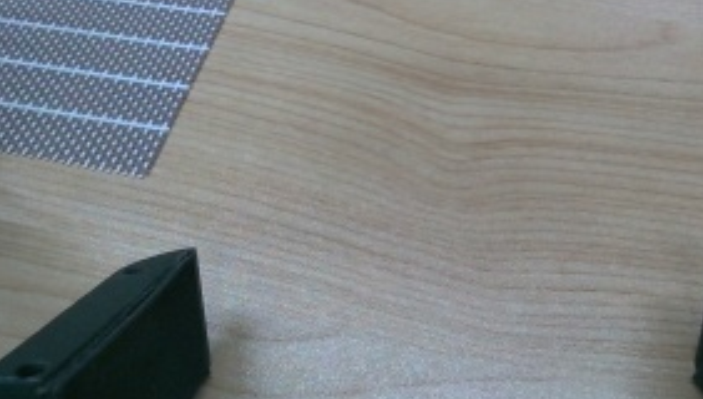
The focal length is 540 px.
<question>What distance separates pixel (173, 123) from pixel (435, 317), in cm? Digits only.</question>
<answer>7.6</answer>
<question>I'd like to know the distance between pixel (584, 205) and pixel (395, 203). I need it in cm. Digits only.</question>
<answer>4.0</answer>
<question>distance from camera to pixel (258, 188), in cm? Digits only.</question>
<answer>12.1</answer>
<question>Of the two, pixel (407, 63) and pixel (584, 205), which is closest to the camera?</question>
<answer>pixel (584, 205)</answer>
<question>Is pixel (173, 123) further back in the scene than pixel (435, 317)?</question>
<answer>Yes</answer>
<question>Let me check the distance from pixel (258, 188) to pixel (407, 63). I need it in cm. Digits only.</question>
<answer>4.8</answer>
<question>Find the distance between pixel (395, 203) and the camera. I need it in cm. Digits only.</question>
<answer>11.6</answer>
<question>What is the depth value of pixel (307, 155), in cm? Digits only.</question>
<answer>12.4</answer>
